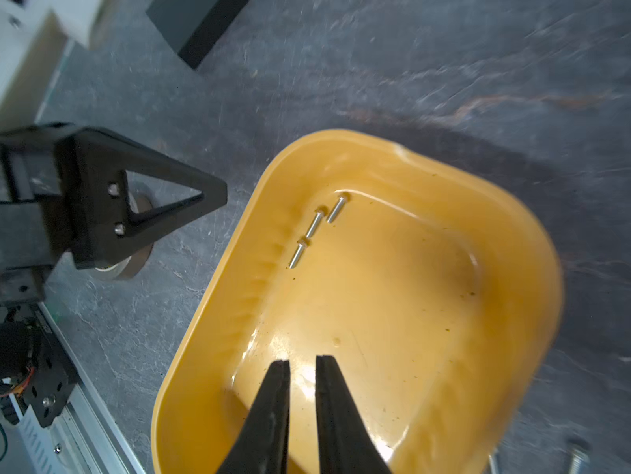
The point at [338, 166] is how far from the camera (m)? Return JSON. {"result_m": 0.196}
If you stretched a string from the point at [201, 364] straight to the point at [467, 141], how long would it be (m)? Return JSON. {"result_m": 0.246}
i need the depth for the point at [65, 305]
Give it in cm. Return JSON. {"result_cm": 32.4}
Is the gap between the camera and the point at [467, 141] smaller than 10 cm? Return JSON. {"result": false}
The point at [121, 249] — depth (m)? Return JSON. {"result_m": 0.133}
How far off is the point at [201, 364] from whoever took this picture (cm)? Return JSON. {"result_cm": 19.5}
